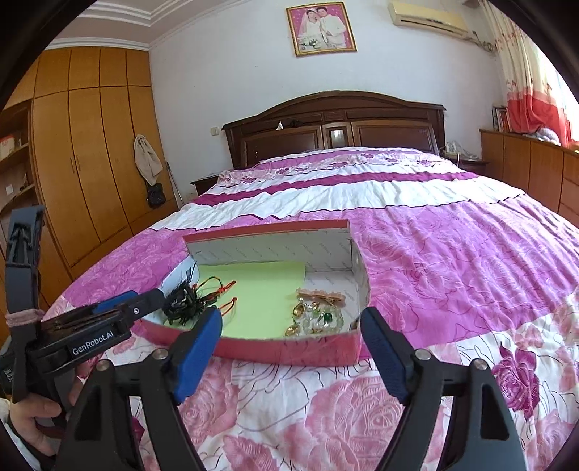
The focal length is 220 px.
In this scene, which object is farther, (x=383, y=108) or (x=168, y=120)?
(x=168, y=120)

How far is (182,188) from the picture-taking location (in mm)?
2260

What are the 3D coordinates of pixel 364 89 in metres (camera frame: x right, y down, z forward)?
(0.635, -1.396, 1.456)

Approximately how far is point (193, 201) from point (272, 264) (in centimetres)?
81.5

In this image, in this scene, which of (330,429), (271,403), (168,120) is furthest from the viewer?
(168,120)

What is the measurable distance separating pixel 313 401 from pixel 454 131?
231.6 cm

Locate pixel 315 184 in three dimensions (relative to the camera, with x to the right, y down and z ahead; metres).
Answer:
(0.096, -0.258, 0.821)

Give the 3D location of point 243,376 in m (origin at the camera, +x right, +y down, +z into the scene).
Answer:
(-0.046, 0.124, 0.194)

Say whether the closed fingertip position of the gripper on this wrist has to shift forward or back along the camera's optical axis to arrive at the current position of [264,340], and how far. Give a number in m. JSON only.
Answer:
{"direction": "forward", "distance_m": 0.049}

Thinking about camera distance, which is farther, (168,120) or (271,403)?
(168,120)

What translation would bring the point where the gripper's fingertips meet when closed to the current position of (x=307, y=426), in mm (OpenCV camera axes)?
(13, 104, 9)

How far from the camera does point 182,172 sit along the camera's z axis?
2.16m

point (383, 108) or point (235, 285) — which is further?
point (383, 108)

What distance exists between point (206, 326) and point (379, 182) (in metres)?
0.79

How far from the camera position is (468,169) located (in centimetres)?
122.5

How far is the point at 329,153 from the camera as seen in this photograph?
1.41 m

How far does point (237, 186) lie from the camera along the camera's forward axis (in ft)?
3.82

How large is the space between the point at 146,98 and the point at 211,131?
97.8cm

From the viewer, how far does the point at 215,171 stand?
209.4cm

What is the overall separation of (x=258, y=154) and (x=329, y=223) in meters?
1.78

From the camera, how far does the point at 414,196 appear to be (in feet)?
1.85

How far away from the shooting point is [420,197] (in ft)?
1.82

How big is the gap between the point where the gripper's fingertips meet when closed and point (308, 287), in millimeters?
174

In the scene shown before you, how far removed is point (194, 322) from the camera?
0.27 m

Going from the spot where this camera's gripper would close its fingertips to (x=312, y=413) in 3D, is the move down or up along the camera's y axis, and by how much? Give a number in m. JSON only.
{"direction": "down", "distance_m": 0.098}

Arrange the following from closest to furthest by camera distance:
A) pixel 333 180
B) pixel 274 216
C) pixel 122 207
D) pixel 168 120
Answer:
pixel 274 216, pixel 333 180, pixel 122 207, pixel 168 120

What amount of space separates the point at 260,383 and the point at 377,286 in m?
0.18
